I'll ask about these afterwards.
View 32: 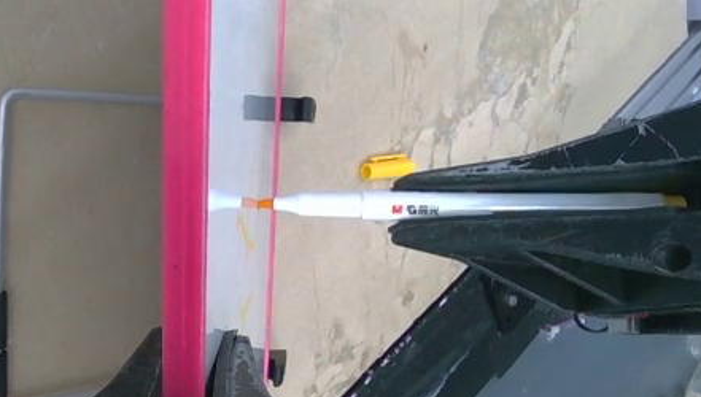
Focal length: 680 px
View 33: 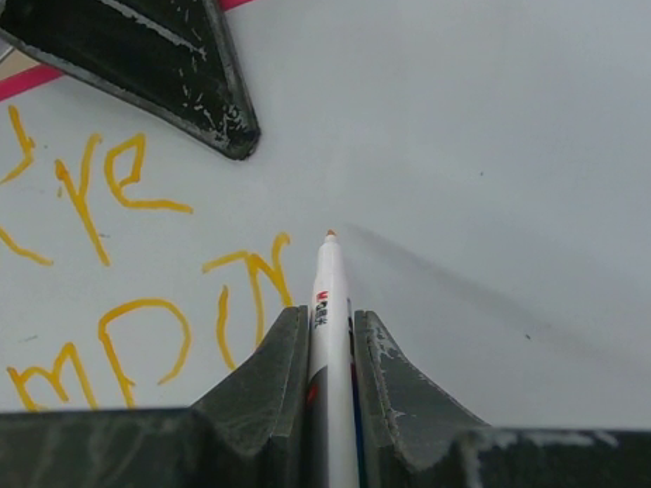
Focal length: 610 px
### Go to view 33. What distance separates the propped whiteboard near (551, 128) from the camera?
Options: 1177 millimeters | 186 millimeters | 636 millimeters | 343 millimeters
186 millimeters

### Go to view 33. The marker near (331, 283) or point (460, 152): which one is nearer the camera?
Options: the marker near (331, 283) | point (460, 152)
the marker near (331, 283)

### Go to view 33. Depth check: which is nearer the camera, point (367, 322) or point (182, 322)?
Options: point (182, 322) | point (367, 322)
point (367, 322)

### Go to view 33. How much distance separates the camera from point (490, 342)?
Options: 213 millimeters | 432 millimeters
213 millimeters

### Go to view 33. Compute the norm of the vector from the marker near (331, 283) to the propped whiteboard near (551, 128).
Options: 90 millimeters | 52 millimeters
90 millimeters

